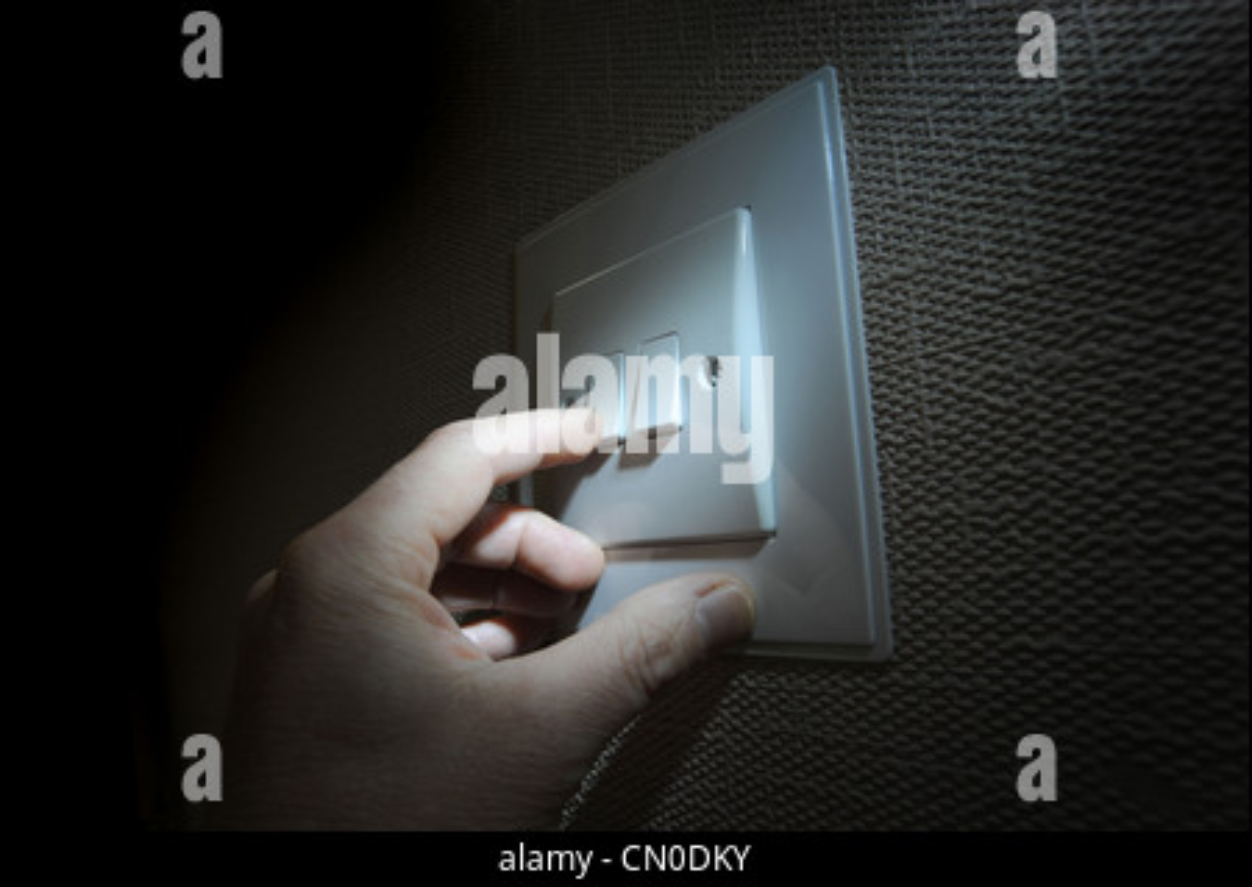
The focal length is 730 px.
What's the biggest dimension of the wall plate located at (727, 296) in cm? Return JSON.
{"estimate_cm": 11.8}
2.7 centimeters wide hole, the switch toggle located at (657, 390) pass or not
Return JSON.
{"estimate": true}
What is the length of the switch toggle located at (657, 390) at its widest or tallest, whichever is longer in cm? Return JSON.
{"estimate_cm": 2.5}
